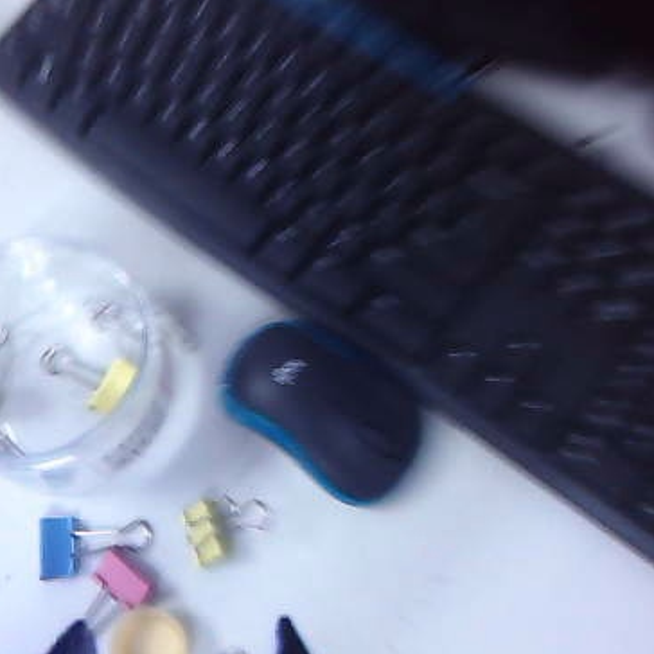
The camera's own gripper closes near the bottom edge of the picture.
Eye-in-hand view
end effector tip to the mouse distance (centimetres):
25.3
